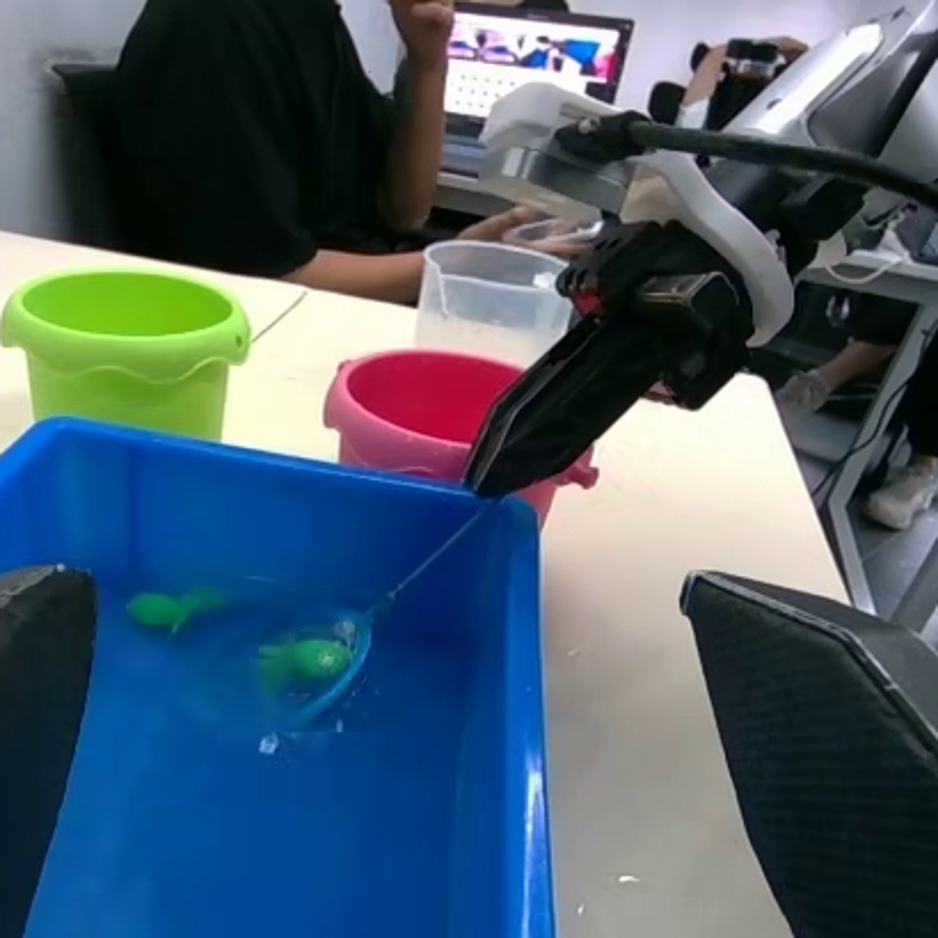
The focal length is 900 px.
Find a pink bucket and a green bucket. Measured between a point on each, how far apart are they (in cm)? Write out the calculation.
Pink bucket: at (385, 428), depth ~ 32.5 cm
Green bucket: at (136, 348), depth ~ 38.2 cm
Offset in the image plane ~ 11.1 cm
Depth offset = 38.2 - 32.5 = 5.7 cm
Straight-line distance = sqrt(offset in the image plane**2 + depth offset**2) = sqrt(11.1**2 + 5.7**2) = 12.5 cm
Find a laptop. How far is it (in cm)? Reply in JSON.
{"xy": [584, 58], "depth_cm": 131.3}
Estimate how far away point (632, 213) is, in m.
0.294
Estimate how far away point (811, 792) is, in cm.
7.6
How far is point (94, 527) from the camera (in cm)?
35.1
